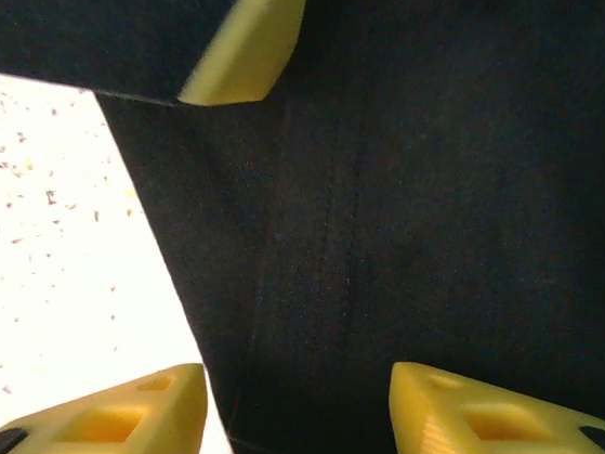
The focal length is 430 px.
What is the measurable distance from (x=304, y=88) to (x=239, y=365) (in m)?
0.075

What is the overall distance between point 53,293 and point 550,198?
0.445ft

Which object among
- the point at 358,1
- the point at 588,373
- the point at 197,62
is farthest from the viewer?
the point at 358,1

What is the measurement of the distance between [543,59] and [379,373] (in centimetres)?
8.7

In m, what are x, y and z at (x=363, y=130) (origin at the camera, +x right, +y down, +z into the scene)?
(0.016, -0.025, 0.110)

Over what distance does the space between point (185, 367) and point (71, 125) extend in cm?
8.9

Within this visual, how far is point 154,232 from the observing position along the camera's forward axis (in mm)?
116

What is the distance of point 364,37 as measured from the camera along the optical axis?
4.50 inches

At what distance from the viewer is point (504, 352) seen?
0.317ft

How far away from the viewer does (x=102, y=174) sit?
12.5cm

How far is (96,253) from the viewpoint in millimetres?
121

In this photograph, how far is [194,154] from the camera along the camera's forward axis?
0.382ft

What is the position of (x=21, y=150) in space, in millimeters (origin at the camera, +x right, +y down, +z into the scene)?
(-89, -24, 130)

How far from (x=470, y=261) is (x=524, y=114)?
0.129ft

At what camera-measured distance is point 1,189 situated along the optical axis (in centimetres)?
13.0

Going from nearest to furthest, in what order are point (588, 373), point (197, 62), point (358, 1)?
point (197, 62) → point (588, 373) → point (358, 1)

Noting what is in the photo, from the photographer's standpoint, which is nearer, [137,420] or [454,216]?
[137,420]

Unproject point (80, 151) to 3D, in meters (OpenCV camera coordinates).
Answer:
(-0.068, -0.023, 0.127)

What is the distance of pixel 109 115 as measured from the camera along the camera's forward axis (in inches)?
4.89

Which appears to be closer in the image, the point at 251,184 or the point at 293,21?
the point at 293,21

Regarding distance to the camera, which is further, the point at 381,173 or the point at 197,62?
the point at 381,173

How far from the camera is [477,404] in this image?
2.80 inches

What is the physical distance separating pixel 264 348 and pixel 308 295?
1.7cm
